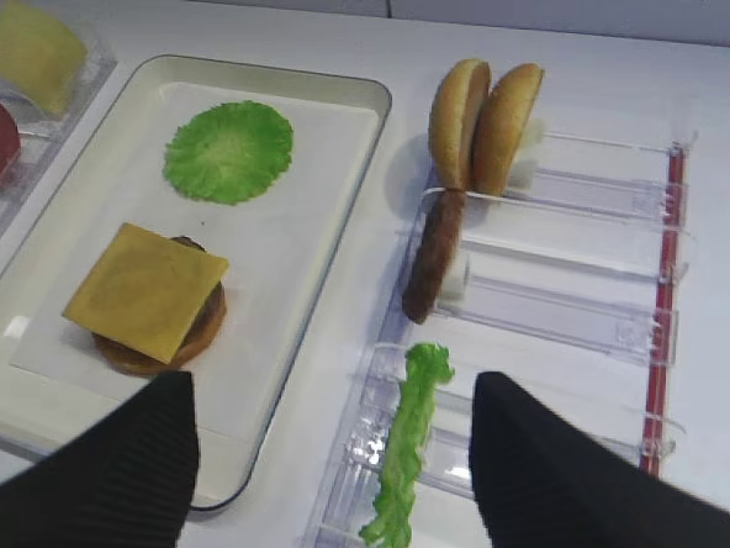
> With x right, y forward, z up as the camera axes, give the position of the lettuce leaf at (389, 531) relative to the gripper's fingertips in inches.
(1.0, 7.2, -4.1)
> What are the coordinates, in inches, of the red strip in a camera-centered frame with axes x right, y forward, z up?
(8.7, 16.1, -0.5)
